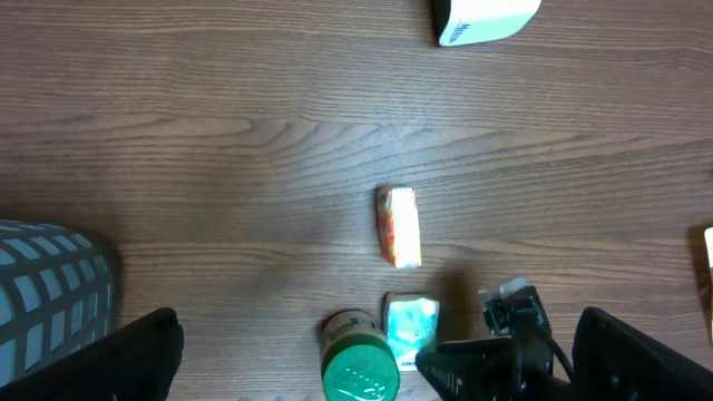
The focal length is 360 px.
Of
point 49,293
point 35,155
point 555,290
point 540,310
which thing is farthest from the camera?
point 555,290

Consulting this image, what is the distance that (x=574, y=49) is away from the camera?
0.397 meters

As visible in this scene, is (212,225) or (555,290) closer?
(212,225)

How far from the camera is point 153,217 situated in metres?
0.352

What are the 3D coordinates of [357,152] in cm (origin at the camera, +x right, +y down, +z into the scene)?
(-0.1, -5.1, 37.3)

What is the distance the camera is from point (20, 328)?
19.9cm

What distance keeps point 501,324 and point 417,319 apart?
0.310 feet

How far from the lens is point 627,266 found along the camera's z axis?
419 millimetres

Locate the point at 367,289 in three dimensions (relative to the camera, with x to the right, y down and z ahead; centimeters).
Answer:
(0.9, 9.2, 38.2)

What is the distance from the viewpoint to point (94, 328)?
0.285m

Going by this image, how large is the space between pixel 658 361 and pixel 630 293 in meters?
0.448

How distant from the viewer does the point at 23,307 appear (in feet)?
0.665

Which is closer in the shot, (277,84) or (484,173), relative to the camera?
(277,84)

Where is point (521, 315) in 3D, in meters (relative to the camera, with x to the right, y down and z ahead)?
(0.127, 0.088, 0.278)

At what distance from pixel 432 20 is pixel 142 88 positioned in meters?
0.299

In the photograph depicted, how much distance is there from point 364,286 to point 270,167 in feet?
0.516

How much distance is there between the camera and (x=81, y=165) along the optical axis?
1.122ft

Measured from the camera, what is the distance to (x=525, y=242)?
1.316ft

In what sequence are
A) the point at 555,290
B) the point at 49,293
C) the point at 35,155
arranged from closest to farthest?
the point at 49,293 → the point at 35,155 → the point at 555,290

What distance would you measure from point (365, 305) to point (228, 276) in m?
0.144

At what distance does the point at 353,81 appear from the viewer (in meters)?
0.370

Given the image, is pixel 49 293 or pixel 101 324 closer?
pixel 49 293

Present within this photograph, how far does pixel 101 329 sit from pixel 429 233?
312mm
